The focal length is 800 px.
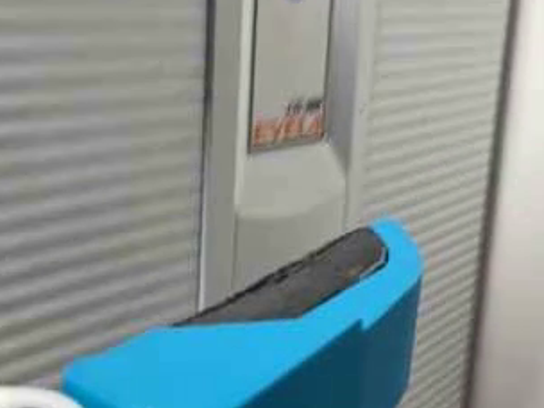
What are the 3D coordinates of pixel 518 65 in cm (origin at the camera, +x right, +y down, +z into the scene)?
(8.9, -5.0, 28.9)

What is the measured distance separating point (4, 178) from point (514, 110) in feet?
0.628

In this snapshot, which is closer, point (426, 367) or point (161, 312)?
point (161, 312)

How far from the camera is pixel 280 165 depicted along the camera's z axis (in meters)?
0.227

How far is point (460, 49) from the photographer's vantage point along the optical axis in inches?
10.51

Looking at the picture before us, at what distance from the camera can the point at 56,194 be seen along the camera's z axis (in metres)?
0.181

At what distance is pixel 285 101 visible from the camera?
0.224 metres

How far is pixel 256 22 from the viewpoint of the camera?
21.1 centimetres

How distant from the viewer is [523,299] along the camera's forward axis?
30.3 cm

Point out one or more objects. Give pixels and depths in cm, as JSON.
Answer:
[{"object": "ribbed door", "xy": [42, 129], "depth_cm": 17.5}]

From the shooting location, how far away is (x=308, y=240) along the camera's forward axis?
0.238m

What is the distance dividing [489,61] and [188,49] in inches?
5.02

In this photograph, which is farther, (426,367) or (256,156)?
(426,367)

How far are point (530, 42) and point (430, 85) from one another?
0.166ft

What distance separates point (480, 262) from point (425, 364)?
48 mm

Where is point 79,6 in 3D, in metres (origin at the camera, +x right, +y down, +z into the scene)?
(-0.042, -0.043, 0.174)

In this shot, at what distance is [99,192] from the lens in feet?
0.620
